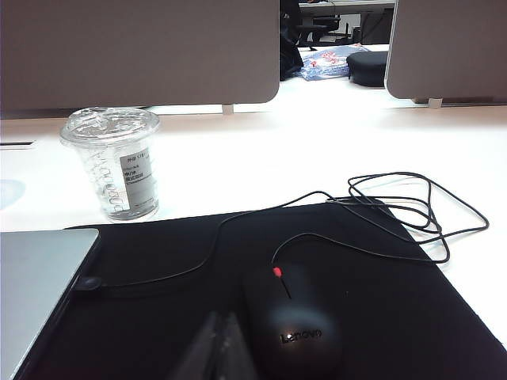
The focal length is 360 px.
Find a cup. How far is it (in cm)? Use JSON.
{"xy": [109, 138], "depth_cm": 34.0}
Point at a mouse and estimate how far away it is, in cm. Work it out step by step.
Location: (296, 340)
Opposite edges: (249, 327), (334, 315)
Size in pixels = √((334 - 249)² + (327 - 315)²) = 86 px
Physical size ≈ 5.9 cm
Distance from the camera = focal length · physical size / size in pixels = 360 · 5.9 / 86 = 24.7 cm
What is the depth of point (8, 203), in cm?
43.6
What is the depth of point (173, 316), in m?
0.28
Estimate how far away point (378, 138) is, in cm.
57.6
